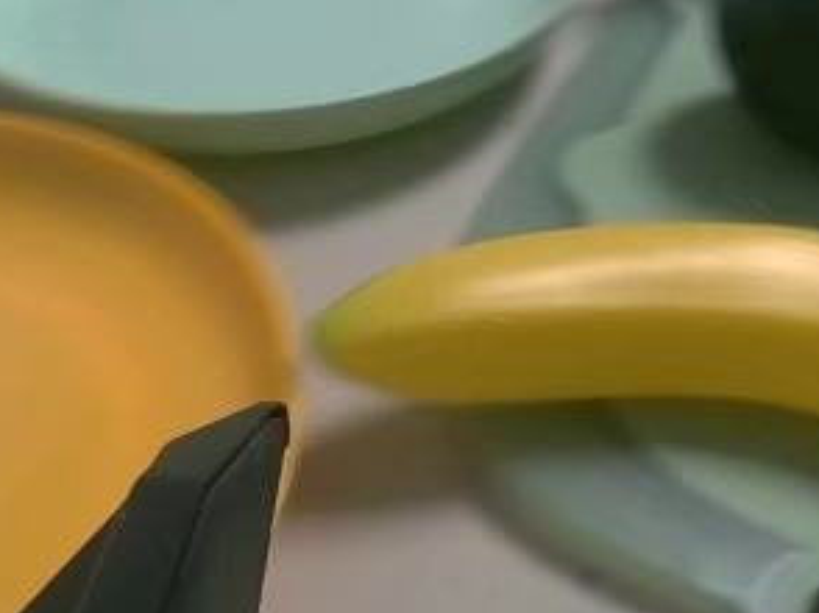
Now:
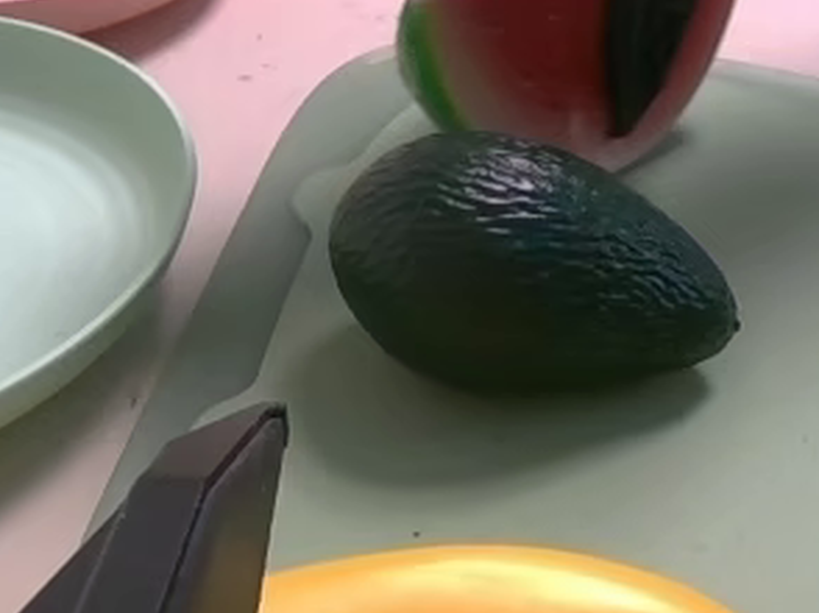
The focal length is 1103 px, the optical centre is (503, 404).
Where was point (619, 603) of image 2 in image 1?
out of view
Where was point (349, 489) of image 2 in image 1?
[692, 213]
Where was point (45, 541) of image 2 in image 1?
[441, 215]
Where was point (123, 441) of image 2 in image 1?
[507, 155]
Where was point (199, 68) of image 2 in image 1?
out of view
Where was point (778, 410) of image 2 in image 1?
out of view
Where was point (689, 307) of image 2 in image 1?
out of view
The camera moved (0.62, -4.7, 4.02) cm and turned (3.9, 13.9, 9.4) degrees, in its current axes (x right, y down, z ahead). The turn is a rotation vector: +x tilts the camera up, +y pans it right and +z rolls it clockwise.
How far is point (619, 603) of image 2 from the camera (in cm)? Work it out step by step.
Same point in image 1: out of view, so can't triangulate
Depth ≈ 17.2 cm
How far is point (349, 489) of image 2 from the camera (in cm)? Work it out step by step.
Same point in image 1: (692, 213)
Lens distortion: small
With the camera's turn undone = (692, 213) rotated by (-3.9, -13.9, -9.4) degrees = (396, 285)
Disparity in y = 285 - 489 = -204 px
Pixels from centre = 285 - 404 = -119 px
Depth = (focal length × move down - pixels from centre × move ahead) / disparity = (1103 × (-4.7) - (-119) × 4.02) / (-204) = (-5184.1 - (-478.38)) / (-204) = -4705.72 / (-204) = 23.1 cm
